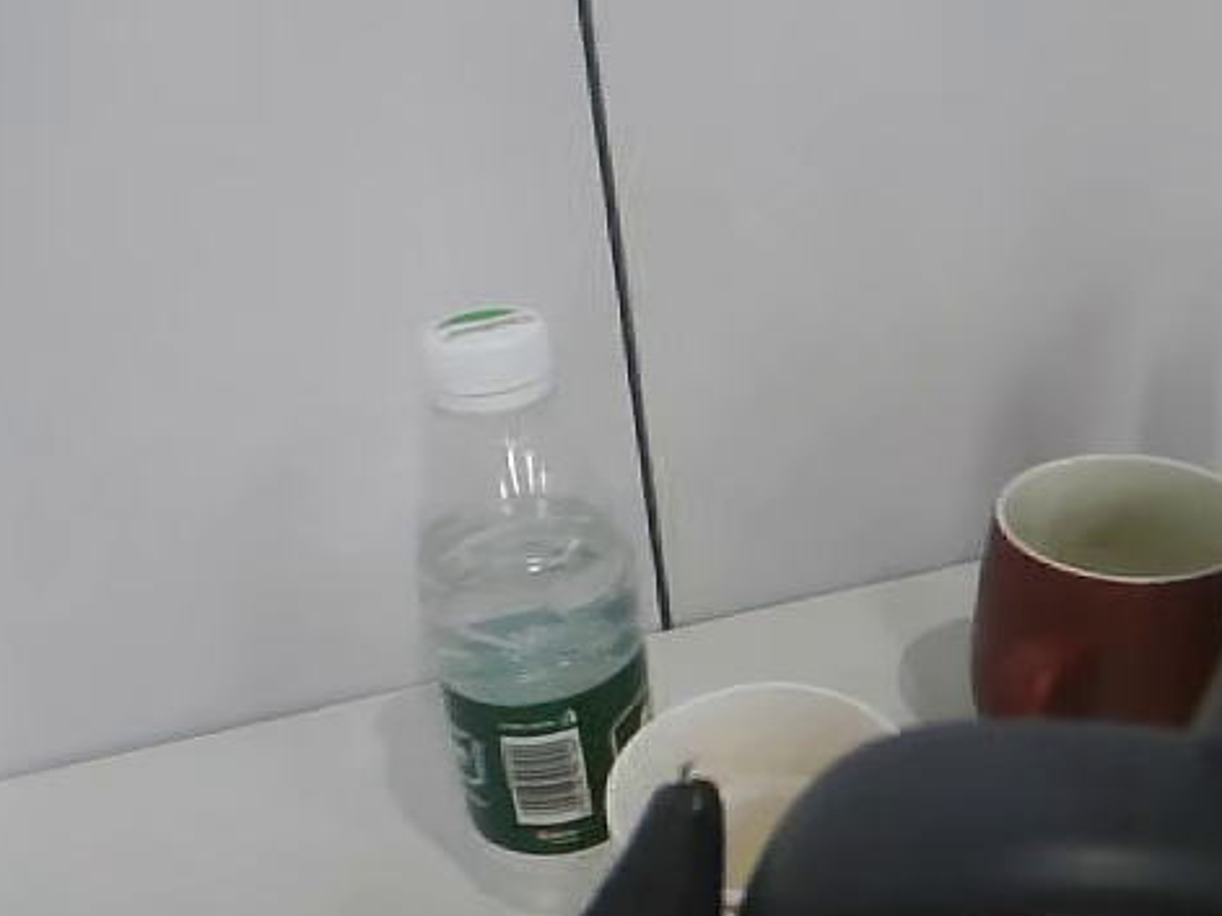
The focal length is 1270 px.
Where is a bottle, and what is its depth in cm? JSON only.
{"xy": [522, 566], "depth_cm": 32.6}
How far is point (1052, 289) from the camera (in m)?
0.476
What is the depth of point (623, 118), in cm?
40.5
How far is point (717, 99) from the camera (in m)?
0.410
